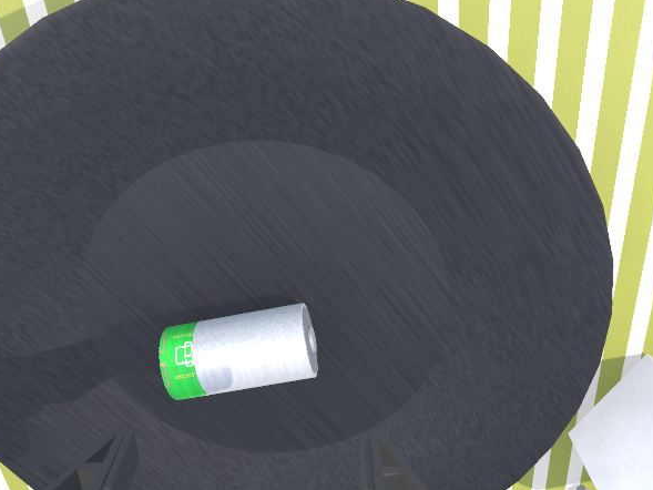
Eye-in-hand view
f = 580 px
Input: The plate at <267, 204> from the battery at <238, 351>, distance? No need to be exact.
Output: 5 centimetres
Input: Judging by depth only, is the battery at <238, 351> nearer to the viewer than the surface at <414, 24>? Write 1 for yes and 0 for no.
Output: 0
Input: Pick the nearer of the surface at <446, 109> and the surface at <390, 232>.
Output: the surface at <446, 109>
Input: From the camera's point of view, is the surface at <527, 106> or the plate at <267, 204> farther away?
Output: the plate at <267, 204>
